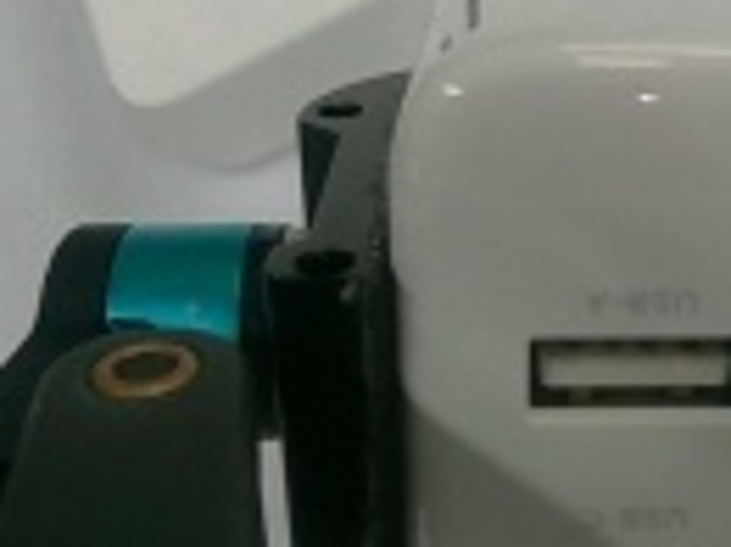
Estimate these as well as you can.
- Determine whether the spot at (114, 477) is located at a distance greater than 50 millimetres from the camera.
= yes
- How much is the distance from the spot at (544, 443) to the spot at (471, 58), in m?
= 0.028
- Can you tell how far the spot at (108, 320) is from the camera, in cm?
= 9.3
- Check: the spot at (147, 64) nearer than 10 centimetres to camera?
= no
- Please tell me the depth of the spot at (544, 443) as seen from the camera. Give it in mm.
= 87
